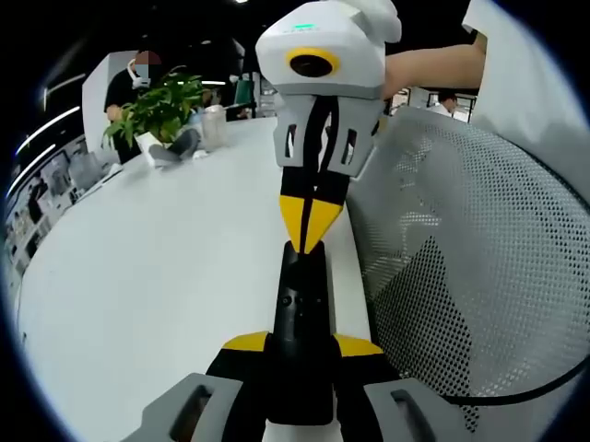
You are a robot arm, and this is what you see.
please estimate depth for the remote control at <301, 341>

4.0 inches

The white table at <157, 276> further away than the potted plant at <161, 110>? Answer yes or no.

No

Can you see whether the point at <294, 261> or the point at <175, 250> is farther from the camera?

The point at <175, 250>

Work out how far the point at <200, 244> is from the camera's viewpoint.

7.8 inches

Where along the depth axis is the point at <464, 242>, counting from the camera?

4.7 inches

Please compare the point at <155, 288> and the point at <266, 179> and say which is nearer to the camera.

The point at <155, 288>

